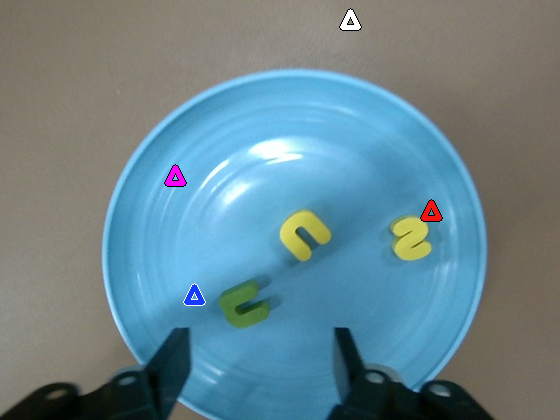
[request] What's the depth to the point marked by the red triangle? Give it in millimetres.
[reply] around 181 millimeters
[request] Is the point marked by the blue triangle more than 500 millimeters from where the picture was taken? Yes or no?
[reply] no
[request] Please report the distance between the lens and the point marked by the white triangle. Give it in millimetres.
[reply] around 174 millimeters
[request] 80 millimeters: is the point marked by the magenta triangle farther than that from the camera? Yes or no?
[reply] yes
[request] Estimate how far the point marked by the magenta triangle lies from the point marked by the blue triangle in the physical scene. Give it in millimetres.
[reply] around 68 millimeters
